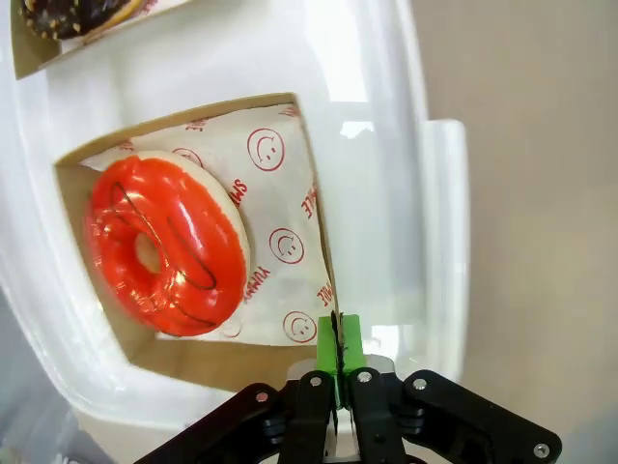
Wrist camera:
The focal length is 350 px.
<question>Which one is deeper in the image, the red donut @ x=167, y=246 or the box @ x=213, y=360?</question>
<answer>The box</answer>
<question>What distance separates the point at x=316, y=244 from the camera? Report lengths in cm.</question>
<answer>Approx. 18.0 centimetres</answer>
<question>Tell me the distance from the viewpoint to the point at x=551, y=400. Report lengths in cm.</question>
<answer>Approx. 23.6 centimetres</answer>
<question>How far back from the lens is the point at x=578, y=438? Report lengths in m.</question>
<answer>Approx. 0.264 metres</answer>
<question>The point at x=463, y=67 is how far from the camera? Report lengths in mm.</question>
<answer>Approx. 151 millimetres</answer>
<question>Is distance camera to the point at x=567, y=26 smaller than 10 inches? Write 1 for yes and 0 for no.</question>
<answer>1</answer>
